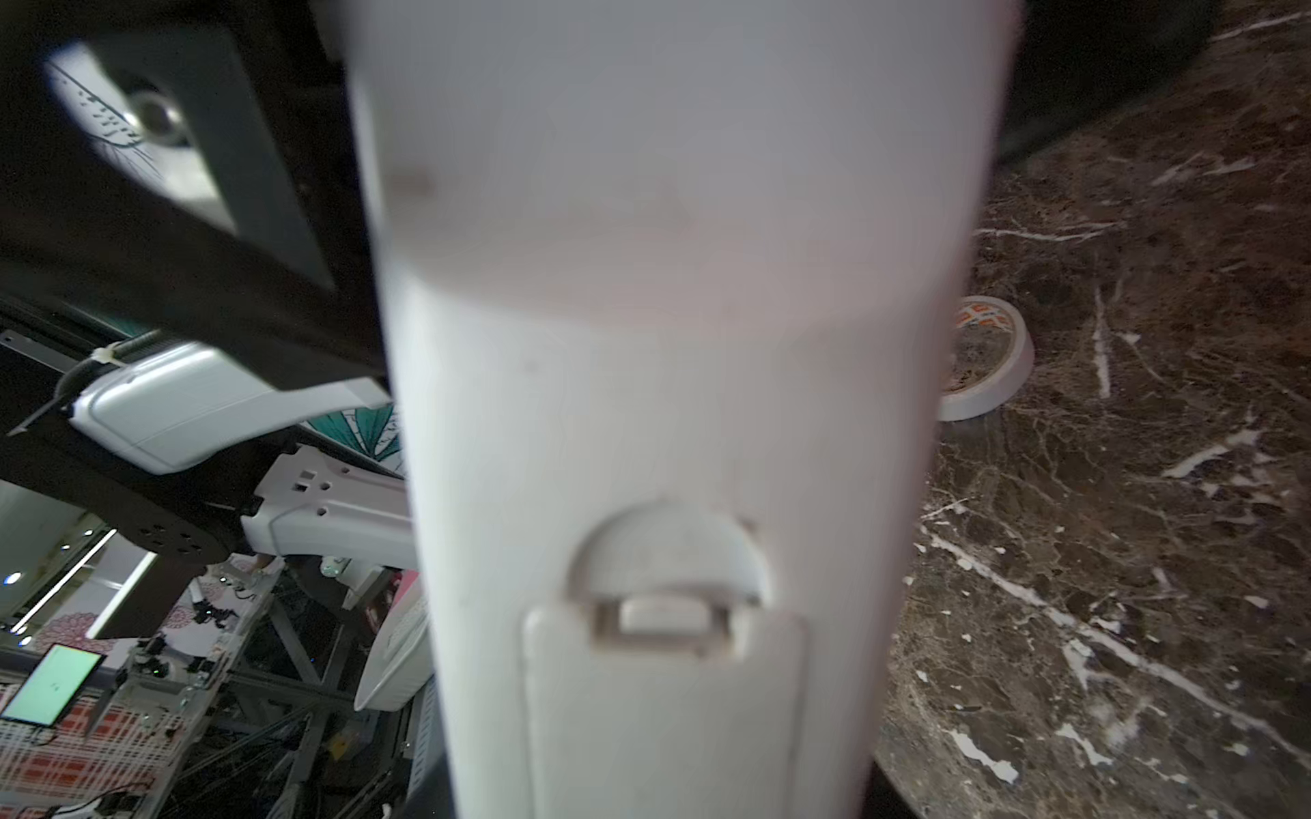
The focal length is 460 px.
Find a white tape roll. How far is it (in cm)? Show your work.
Position in the image: (993, 368)
Endpoints: (981, 415), (1003, 300)
Size in the image = sqrt((1003 - 981)^2 + (415 - 300)^2) = 117 px
Actual size ≈ 8.1 cm
Distance from the camera = focal length * actual size / size in the image = 460 * 8.1 / 117 = 31.8 cm
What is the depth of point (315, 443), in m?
0.346
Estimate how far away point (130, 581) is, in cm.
29.5
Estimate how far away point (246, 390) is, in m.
0.230
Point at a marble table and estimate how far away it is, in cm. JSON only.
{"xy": [1135, 567], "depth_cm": 23.6}
